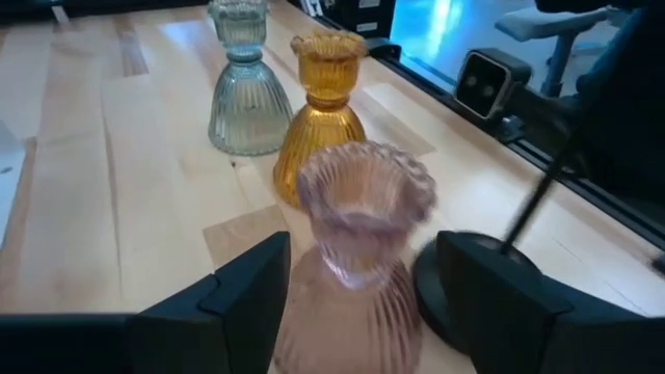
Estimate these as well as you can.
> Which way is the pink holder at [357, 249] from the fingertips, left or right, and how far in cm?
0.4 cm left
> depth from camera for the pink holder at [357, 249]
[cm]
approximately 9.1 cm
